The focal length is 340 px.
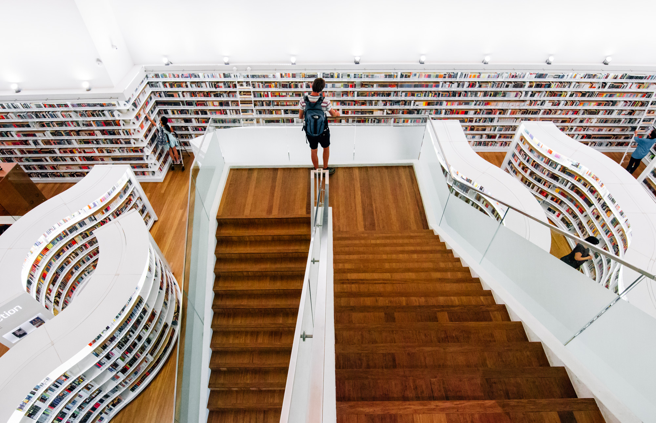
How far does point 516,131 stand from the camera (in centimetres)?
746

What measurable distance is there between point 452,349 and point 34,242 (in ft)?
17.0

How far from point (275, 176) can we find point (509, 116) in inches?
244

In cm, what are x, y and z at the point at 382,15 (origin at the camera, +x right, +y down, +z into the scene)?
(108, -383, 661)

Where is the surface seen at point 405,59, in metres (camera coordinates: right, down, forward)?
(1.67, -3.25, 7.24)

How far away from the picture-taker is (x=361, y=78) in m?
7.19

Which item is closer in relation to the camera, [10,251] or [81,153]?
[10,251]

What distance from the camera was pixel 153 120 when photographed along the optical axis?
7.53 m

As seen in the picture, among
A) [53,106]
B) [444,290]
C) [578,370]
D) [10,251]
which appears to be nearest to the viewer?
[578,370]

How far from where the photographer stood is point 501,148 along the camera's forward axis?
855 cm

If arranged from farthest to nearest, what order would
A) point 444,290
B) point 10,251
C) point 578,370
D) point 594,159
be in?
point 594,159
point 10,251
point 444,290
point 578,370

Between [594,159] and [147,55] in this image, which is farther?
[147,55]

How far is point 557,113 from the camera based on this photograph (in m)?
7.95

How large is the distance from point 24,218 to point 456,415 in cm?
578

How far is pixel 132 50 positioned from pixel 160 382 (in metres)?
6.39

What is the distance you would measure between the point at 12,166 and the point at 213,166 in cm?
494

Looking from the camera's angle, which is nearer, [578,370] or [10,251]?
[578,370]

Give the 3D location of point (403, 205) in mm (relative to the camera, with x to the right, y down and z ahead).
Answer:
(1038, -77, 4633)

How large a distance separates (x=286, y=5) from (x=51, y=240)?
561 cm

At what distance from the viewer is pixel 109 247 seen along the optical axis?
4281mm

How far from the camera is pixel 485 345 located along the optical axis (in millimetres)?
2146

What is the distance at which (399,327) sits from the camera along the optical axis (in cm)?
235

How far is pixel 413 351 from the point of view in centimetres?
213
